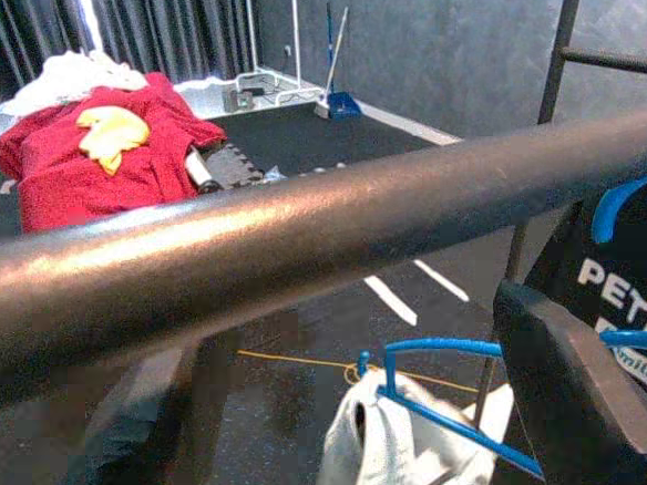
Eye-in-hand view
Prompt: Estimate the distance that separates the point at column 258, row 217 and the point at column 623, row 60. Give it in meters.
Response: About 0.606m.

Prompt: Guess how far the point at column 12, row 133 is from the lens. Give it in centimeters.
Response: It's roughly 132.2cm from the lens.

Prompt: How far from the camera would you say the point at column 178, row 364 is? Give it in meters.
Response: Looks like 0.072m.

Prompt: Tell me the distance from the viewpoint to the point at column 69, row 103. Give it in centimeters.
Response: 135.0cm, roughly.

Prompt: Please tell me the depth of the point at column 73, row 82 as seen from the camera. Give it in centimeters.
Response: It's 139.5cm away.

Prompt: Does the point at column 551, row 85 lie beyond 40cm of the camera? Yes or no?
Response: yes

